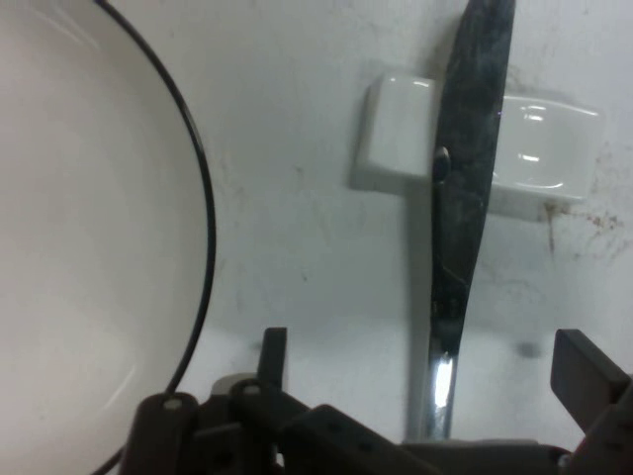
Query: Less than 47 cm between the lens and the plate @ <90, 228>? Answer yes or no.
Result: Yes.
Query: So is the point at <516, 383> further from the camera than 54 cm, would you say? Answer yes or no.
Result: No.
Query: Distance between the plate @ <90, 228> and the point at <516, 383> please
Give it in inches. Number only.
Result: 6.4
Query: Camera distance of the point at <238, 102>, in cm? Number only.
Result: 21.3
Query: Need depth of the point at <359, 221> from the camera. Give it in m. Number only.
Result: 0.215
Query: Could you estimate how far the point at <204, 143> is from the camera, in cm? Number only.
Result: 21.4
